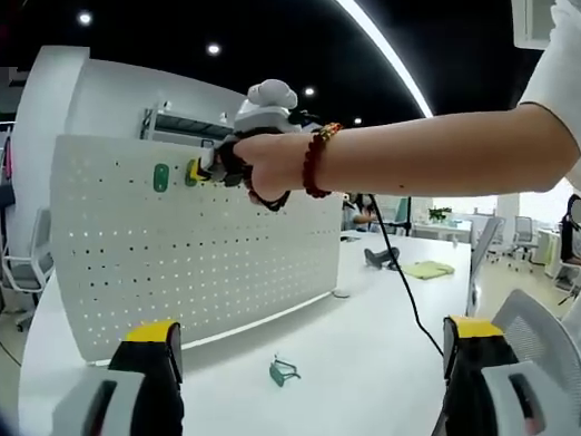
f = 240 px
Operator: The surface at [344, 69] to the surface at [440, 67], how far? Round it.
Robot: 146 cm
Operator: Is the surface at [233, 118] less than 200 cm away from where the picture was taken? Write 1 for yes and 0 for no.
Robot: 0
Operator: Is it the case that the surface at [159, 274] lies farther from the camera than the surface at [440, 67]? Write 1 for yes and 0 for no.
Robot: 0
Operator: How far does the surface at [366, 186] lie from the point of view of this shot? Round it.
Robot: 17 cm
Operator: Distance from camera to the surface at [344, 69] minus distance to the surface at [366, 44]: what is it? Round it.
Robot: 69 cm
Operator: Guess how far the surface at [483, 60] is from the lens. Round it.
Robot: 180 cm
